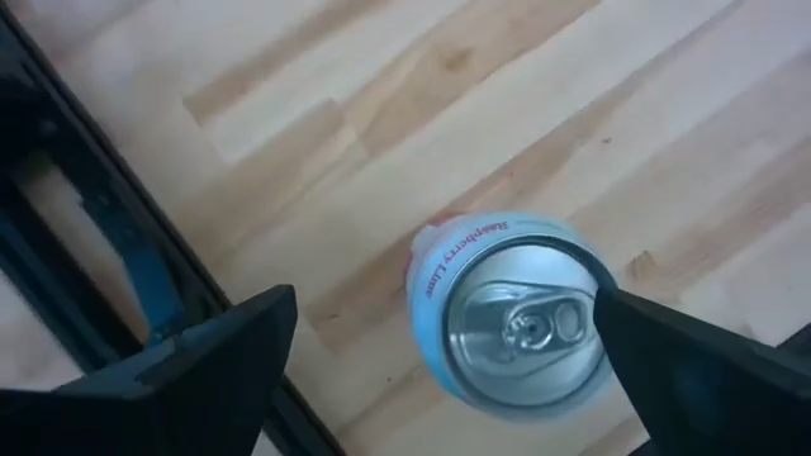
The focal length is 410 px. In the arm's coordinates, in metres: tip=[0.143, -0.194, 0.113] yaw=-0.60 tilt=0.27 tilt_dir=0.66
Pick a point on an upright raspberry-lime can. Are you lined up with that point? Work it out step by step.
Upright raspberry-lime can: at (515, 310)
Spot straight below the gripper: (438, 291)
Error right in the image ≈ 0.023 m
Error up in the image ≈ -0.006 m
Image right, in the arm's axes = (cos(yaw), sin(yaw)) = (cos(-0.60), sin(-0.60)) = (0.825, -0.565)
Image up, in the arm's axes = (-sin(yaw), cos(yaw)) = (0.565, 0.825)
Move = error right × image right + error up × image up = 0.023 × (0.825, -0.565) + (-0.006) × (0.565, 0.825) = (0.016, -0.018) m
New position = tip + move = (0.143, -0.194) + (0.016, -0.018) = (0.159, -0.212) m
Length of the move = √(0.016² + (-0.018)²) = 0.024 m
Lined up (within 0.02 m)? 0.024 ≥ 0.02, so no
